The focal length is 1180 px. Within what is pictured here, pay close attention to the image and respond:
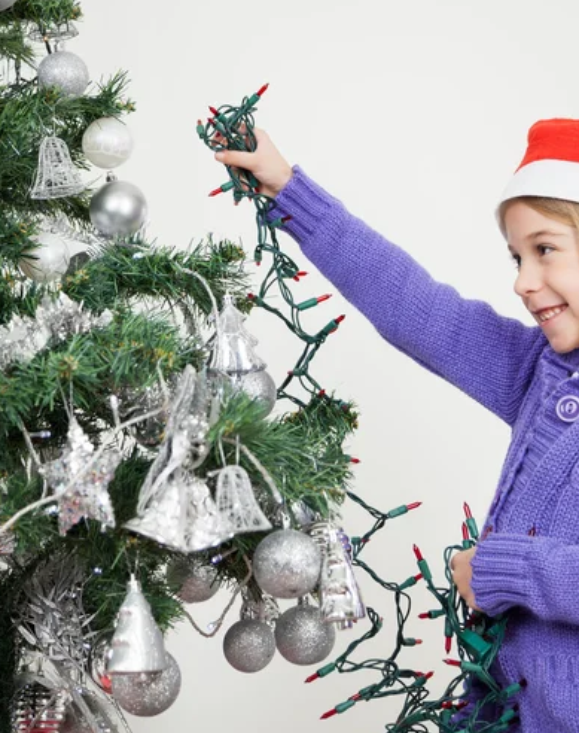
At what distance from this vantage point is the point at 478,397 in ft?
4.45

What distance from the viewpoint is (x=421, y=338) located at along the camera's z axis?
1346mm

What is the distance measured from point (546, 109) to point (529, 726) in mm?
1304

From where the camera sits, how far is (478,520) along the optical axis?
6.99ft

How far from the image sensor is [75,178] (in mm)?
1112

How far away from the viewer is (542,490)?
1173mm

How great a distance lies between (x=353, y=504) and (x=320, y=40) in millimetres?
797

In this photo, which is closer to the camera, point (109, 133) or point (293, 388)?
point (109, 133)

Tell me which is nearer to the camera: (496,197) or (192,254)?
(192,254)

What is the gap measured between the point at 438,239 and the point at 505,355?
764 mm

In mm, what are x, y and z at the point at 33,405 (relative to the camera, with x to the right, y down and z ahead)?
(-215, 33, 988)

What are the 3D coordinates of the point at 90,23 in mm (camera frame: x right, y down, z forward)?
(-309, -532, 1819)

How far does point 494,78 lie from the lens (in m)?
2.12

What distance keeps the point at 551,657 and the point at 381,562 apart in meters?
0.88

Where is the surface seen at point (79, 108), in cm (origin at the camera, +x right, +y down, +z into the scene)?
(-21, -26, 118)

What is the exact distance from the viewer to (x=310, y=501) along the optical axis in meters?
1.07

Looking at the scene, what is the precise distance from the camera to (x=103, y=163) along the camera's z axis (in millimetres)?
1192

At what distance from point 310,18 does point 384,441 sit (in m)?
0.73

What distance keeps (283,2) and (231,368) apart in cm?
109

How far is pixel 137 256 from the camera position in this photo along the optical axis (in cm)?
113

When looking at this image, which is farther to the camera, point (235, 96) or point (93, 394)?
point (235, 96)
